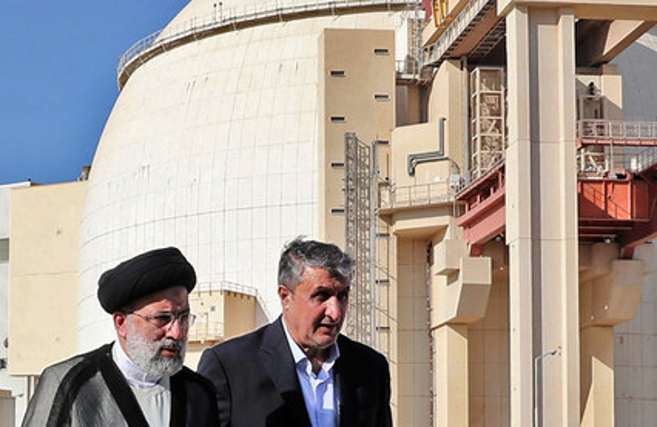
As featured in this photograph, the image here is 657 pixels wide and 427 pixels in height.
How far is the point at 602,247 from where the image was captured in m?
57.8

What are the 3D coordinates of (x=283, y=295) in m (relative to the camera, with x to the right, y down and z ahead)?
(-0.24, 0.42, 9.24)

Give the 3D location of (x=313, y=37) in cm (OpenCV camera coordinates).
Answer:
(-60, -715, 7215)

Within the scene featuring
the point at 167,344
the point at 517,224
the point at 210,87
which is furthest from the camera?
the point at 210,87

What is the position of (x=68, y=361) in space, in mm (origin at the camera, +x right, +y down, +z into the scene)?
(-1102, 628, 7586)

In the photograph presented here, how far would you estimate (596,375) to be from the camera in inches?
2393

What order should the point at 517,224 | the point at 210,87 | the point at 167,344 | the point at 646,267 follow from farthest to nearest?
the point at 210,87 > the point at 646,267 > the point at 517,224 > the point at 167,344

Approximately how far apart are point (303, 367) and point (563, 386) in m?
41.2

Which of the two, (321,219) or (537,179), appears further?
(321,219)

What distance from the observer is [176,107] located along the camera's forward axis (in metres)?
75.7

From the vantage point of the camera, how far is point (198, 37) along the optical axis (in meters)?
77.1

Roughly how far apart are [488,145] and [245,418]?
168ft

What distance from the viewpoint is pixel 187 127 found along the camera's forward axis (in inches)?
2927

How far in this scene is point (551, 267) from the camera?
50.6 meters

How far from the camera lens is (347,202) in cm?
6408

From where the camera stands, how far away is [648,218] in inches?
2137

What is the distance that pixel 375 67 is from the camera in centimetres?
6584

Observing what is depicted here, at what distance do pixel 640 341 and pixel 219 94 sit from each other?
20.4 meters

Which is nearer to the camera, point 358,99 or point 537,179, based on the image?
point 537,179

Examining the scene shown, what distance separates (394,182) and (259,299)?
9.88 m

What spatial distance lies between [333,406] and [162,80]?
69.8m

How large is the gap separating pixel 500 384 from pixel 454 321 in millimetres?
5311
